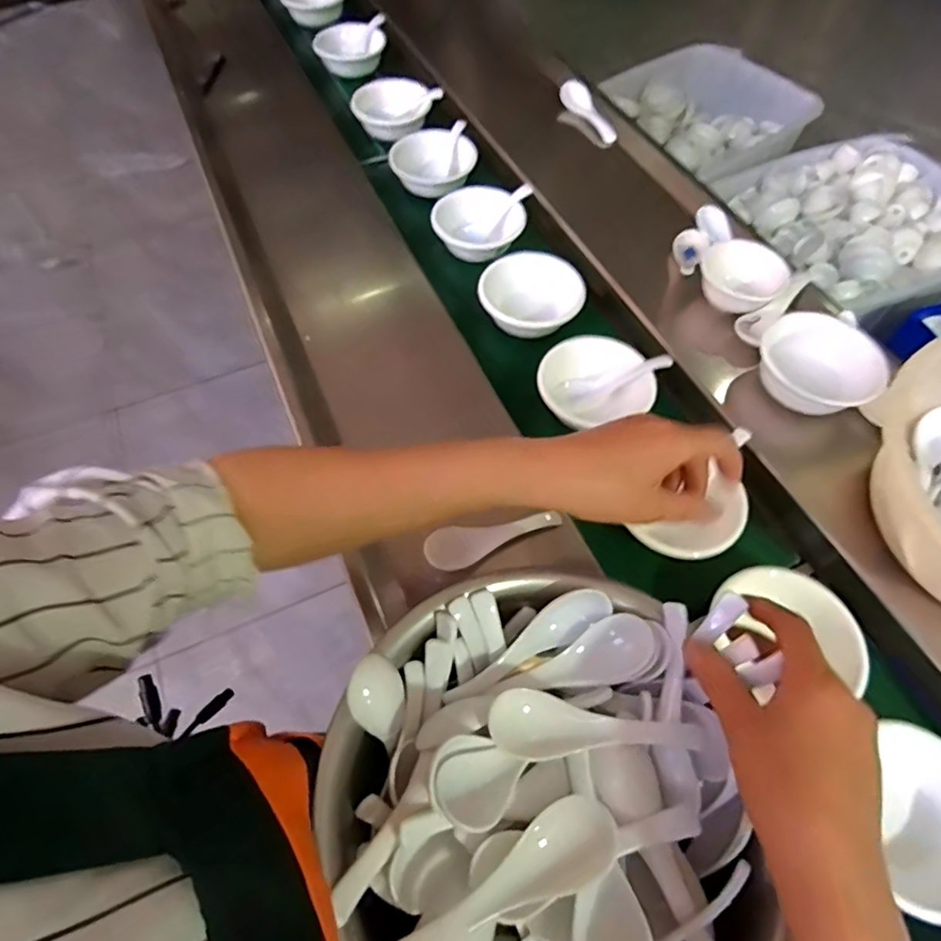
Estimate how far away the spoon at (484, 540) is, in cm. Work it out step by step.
Opposite edges: (423, 553), (562, 522)
Real span parallel to the image plane ≈ 11.8 cm
Span in pixels = √((562 − 423)² + (553 − 522)²) = 142 px
Focal length ≈ 560 px
Depth = focal length × real span ÷ span in pixels = 560 × 11.8 ÷ 142 = 46.5 cm
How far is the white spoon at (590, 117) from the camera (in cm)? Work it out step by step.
Opposite edges: (564, 82), (606, 148)
Real span parallel to the image plane ≈ 11.2 cm
Span in pixels = √((606 − 564)² + (148 − 82)²) = 78 px
Depth = focal length × real span ÷ span in pixels = 560 × 11.2 ÷ 78 = 80.4 cm
